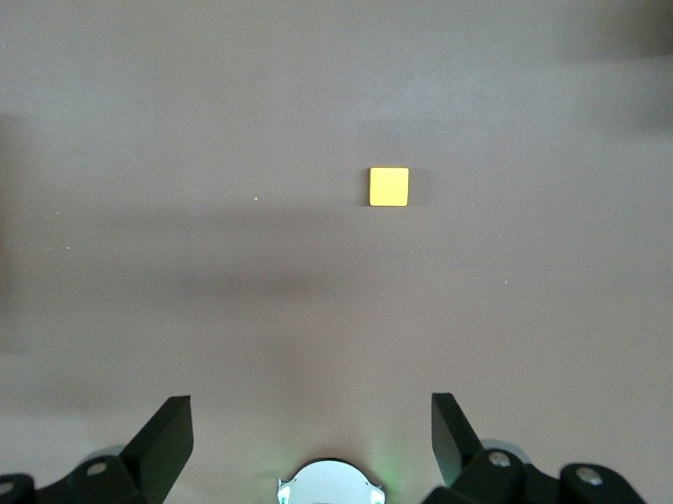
Q: Which of point column 536, row 485 and point column 317, row 300 is at the greater distance from the camera?
A: For point column 536, row 485 versus point column 317, row 300, the deeper object is point column 317, row 300.
Q: depth from camera for point column 503, row 261
A: The distance between the lens and point column 503, row 261 is 60.0 cm.
Q: Compute the norm of the vector from point column 589, row 406 to point column 536, row 485.
A: As the crow flies, point column 589, row 406 to point column 536, row 485 is 68.4 cm.
Q: How far into the scene is point column 629, row 308, counting from the camera?
A: The image puts point column 629, row 308 at a depth of 60.6 cm.
Q: Next, the distance between point column 503, row 261 and point column 629, row 308.
A: The vector from point column 503, row 261 to point column 629, row 308 has a length of 20.7 cm.
